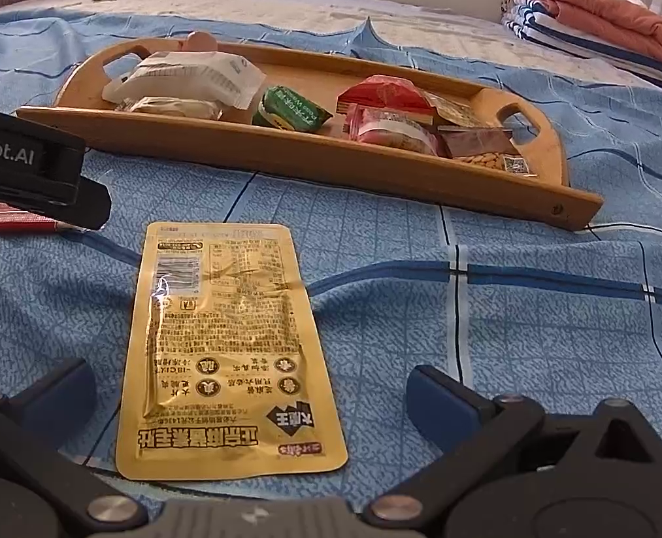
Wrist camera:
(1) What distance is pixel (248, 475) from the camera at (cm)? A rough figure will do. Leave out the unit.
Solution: 12
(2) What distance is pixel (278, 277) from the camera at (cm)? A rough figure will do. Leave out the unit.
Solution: 19
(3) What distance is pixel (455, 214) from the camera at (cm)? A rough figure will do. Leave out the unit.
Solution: 27
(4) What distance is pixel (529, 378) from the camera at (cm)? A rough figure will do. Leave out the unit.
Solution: 17
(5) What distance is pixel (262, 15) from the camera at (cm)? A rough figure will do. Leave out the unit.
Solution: 84
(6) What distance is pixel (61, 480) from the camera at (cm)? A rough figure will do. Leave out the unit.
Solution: 6
